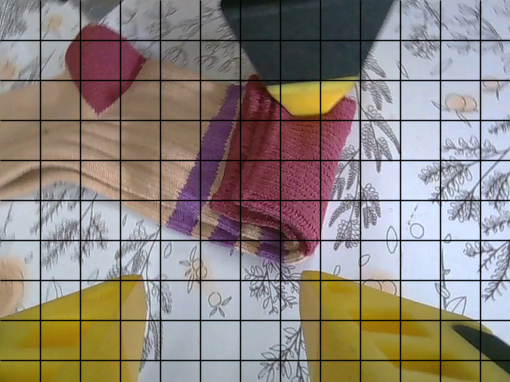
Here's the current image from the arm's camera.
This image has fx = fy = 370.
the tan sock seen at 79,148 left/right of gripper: left
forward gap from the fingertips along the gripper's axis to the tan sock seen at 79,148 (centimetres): 9.4
